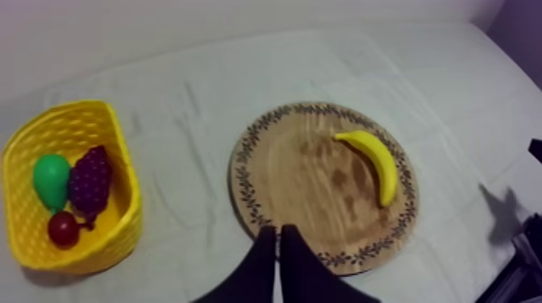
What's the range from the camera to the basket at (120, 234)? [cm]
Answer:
Estimated at 32.2 centimetres.
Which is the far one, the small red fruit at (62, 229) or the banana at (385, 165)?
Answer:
That's the banana.
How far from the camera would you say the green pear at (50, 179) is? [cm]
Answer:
The green pear at (50, 179) sits about 36.2 centimetres away.
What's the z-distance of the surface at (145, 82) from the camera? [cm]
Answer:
The depth is 58.9 centimetres.
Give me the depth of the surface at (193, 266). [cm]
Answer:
Looks like 40.4 centimetres.
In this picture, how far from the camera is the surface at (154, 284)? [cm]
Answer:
Depth: 38.1 centimetres.
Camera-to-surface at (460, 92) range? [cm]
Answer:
64.1 centimetres or so.
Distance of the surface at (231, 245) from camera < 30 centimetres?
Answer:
no
